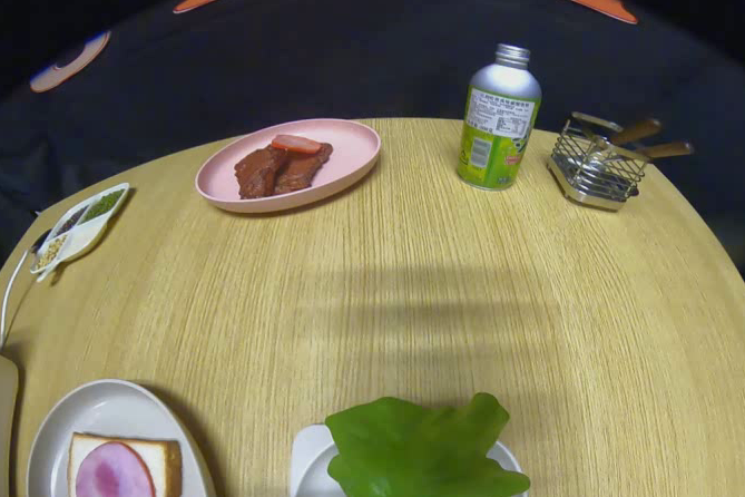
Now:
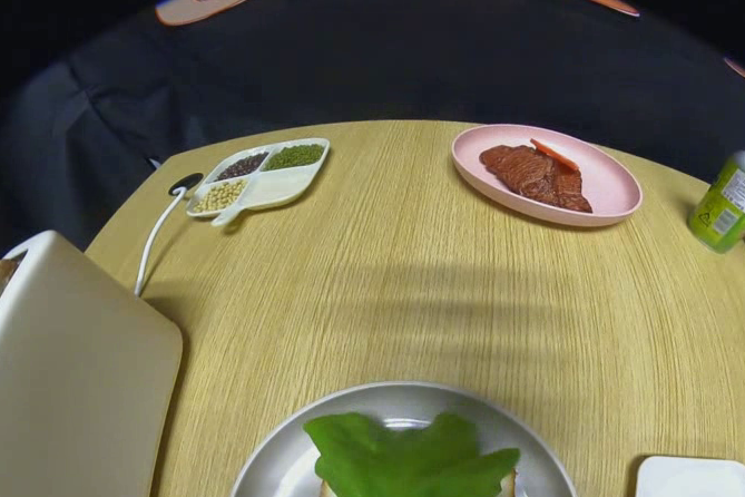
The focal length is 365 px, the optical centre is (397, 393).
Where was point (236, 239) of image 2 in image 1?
[56, 287]
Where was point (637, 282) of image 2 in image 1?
[347, 245]
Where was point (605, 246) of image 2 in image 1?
[322, 219]
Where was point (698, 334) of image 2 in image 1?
[422, 281]
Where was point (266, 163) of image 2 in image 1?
[85, 215]
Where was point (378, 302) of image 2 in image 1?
[118, 322]
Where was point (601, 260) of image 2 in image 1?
[311, 233]
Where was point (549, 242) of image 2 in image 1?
[262, 232]
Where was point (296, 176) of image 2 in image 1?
[97, 225]
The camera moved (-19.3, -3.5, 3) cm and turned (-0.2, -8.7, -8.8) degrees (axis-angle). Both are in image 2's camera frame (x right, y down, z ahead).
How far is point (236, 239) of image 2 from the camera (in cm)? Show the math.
Match in image 1: (56, 287)
Lens distortion: too large to triangulate
Depth by eye: about 31.9 cm
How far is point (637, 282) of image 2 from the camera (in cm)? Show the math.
Match in image 1: (347, 245)
Lens distortion: too large to triangulate
Depth by eye: about 26.5 cm
